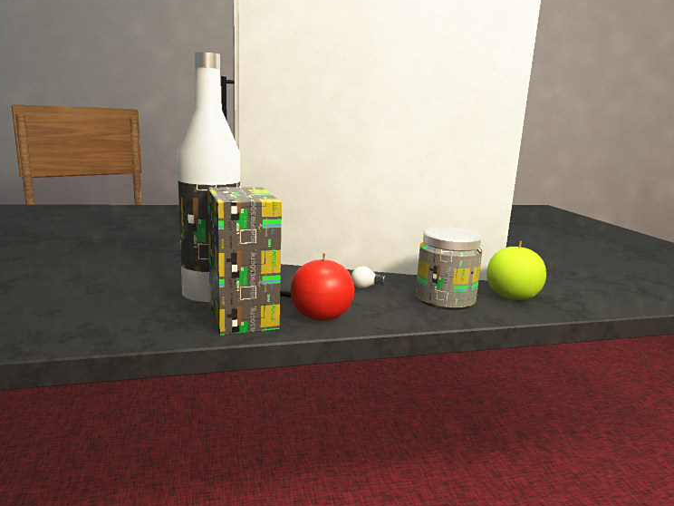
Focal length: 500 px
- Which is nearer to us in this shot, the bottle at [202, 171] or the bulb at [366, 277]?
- the bottle
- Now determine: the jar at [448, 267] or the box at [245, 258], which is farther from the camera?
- the jar
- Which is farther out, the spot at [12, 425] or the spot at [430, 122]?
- the spot at [12, 425]
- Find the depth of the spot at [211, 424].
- 1.459 metres
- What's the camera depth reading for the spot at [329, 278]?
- 0.573 metres
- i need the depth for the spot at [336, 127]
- 0.745 metres
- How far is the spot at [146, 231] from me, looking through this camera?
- 0.969 metres
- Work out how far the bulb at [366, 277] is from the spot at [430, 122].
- 0.244 metres
